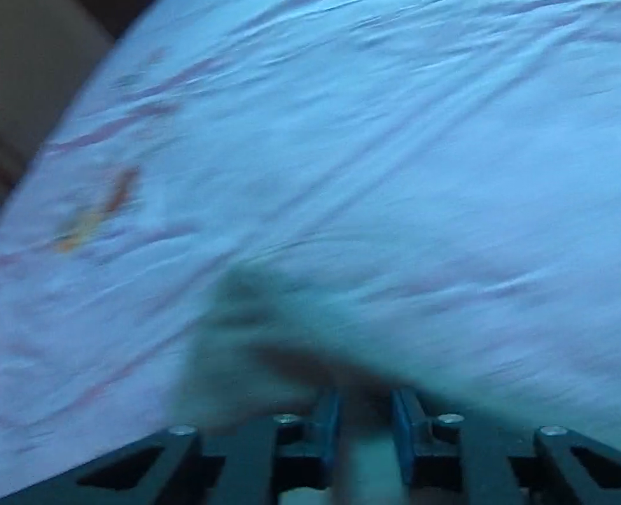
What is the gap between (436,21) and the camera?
297 millimetres

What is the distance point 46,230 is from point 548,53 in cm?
55.1

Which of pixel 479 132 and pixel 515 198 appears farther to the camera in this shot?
pixel 479 132

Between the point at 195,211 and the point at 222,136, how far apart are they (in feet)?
0.25

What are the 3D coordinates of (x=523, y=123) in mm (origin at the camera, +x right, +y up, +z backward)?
(103, 66, -211)

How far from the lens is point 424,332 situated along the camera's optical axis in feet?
0.59

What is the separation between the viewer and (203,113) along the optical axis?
421mm

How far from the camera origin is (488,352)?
16.2 centimetres

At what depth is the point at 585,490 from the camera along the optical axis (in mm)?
59

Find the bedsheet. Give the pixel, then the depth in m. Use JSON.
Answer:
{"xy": [507, 109], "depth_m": 0.222}

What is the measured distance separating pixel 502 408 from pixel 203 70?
467 mm

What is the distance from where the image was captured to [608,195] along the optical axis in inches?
6.60

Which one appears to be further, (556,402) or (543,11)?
(543,11)

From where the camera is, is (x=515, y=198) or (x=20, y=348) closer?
(x=515, y=198)

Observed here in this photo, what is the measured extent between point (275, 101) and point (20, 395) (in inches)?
13.15

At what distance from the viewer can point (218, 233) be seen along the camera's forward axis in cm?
29.8

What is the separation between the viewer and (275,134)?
1.062 ft

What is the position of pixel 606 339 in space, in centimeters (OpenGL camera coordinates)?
(10.2, -2.9, -14.0)
